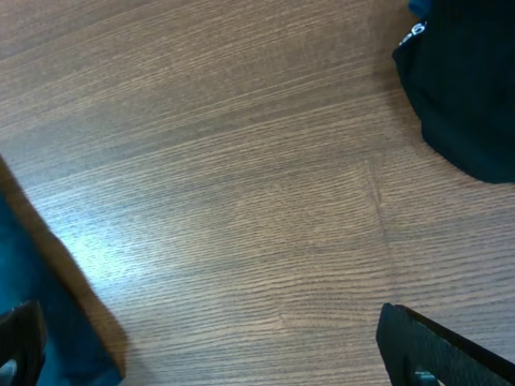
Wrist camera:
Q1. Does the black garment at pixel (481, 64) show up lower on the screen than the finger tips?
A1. no

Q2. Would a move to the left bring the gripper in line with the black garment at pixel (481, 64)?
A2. no

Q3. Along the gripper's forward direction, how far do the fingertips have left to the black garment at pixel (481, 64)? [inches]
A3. around 5.6 in

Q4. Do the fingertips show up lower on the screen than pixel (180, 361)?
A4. no

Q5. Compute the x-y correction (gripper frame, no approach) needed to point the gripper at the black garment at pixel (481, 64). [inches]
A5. right by 6.0 in / up by 2.2 in

